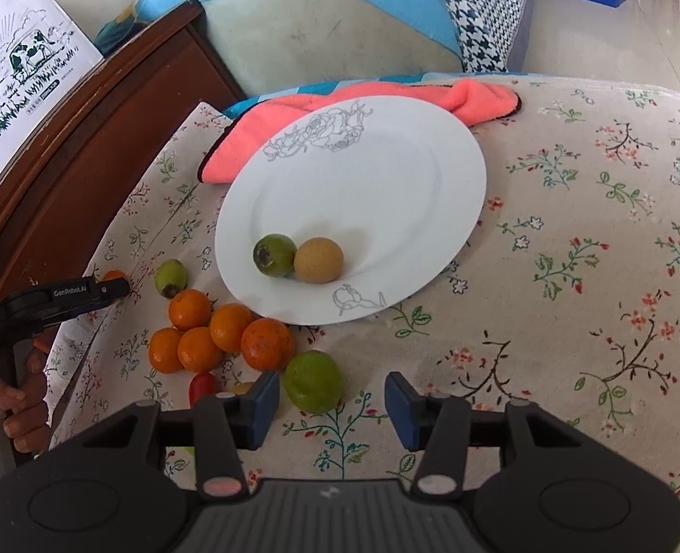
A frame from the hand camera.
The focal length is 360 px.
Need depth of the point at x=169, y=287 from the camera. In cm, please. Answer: 27.2 centimetres
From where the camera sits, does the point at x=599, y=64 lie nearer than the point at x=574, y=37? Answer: yes
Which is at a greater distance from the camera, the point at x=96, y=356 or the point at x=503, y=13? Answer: the point at x=503, y=13
